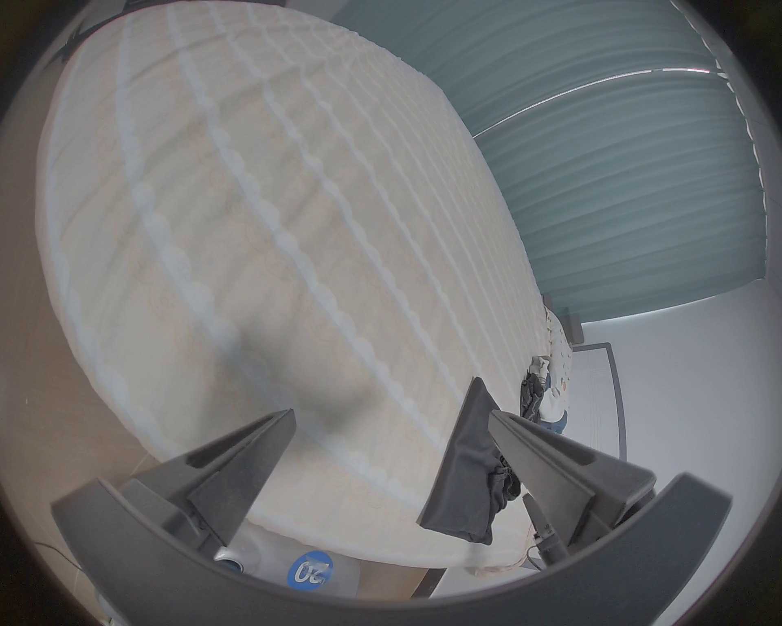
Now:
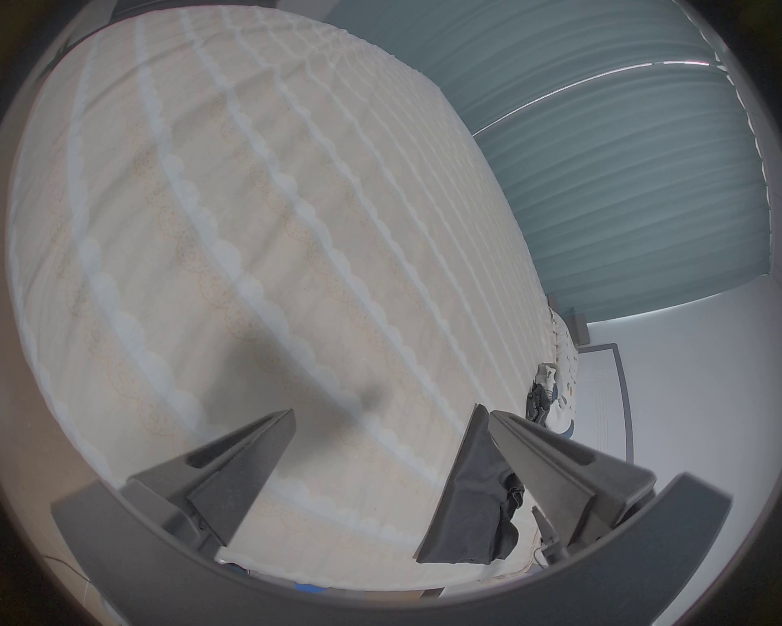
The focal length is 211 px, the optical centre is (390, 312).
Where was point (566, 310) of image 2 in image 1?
[561, 310]
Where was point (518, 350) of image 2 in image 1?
[512, 337]
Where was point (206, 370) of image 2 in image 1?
[244, 302]
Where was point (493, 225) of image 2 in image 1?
[490, 220]
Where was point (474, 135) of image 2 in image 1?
[475, 136]
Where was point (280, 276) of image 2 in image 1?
[310, 235]
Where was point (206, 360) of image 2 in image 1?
[245, 293]
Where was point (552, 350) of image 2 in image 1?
[546, 345]
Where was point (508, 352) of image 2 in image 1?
[503, 336]
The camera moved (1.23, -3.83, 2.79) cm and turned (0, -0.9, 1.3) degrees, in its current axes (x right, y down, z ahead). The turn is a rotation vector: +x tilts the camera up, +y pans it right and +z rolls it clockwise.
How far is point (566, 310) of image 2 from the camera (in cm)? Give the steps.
Match in image 1: (561, 310)
Lens distortion: too large to triangulate
Estimated depth ≈ 148.9 cm
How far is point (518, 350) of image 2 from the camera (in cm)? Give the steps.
Match in image 1: (512, 337)
Lens distortion: too large to triangulate
Estimated depth ≈ 50.1 cm
